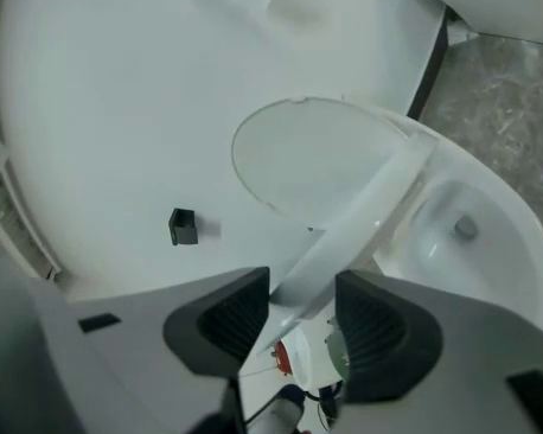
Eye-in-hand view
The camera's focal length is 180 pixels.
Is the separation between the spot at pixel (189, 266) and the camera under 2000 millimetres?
yes
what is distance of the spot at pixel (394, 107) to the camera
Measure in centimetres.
The camera is 60.7 centimetres from the spot at pixel (394, 107).
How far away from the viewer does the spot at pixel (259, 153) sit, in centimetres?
41.4 centimetres from the camera.
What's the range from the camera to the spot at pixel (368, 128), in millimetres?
329 millimetres from the camera.
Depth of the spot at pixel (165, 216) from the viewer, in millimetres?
Roughly 941 millimetres from the viewpoint.
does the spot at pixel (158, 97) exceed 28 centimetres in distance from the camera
yes
